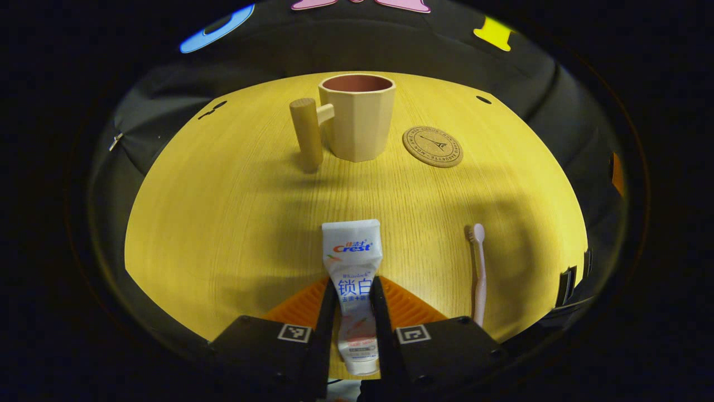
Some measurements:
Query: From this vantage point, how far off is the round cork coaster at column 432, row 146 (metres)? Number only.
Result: 0.224
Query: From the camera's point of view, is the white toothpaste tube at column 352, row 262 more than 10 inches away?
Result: no
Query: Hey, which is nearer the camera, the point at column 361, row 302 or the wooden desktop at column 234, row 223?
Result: point at column 361, row 302
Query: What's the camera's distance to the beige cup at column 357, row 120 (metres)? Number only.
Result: 0.150
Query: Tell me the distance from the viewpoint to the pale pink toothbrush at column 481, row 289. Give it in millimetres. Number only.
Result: 127
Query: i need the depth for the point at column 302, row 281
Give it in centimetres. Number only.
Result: 14.4
